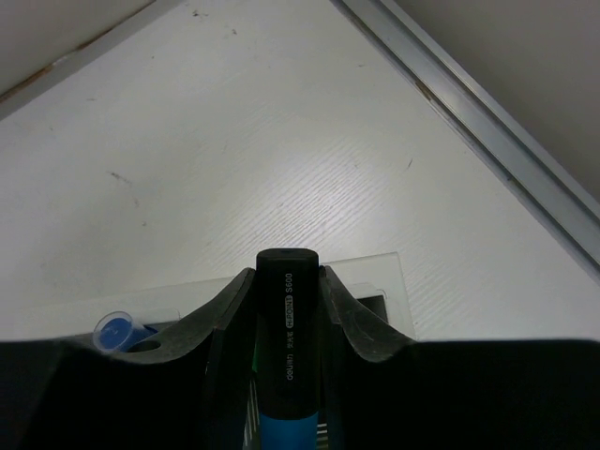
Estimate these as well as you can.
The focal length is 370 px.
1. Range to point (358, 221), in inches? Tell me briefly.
Along the camera's viewing axis, point (358, 221) is 12.1 in out.
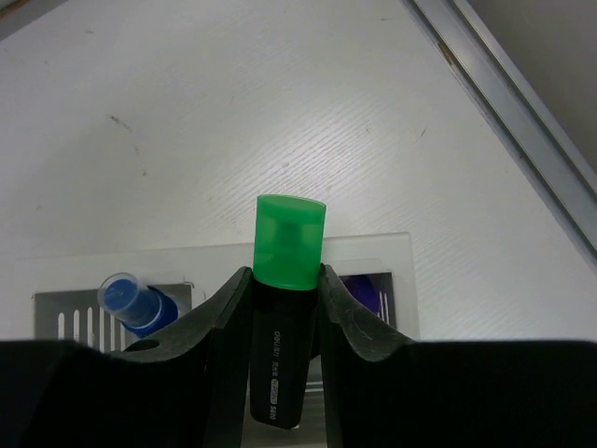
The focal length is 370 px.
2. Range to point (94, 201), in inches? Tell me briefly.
Along the camera's viewing axis, point (94, 201) is 11.9 in out.
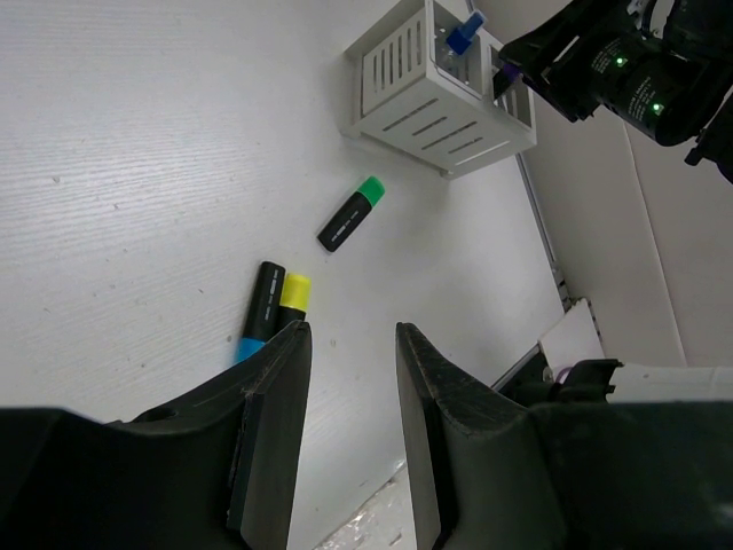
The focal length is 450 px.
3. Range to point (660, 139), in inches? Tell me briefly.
Along the camera's viewing axis, point (660, 139) is 13.7 in out.
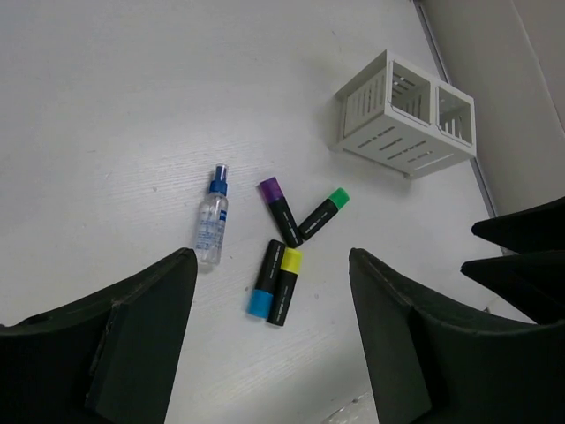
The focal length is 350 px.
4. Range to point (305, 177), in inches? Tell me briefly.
Along the camera's viewing axis, point (305, 177) is 21.1 in out.
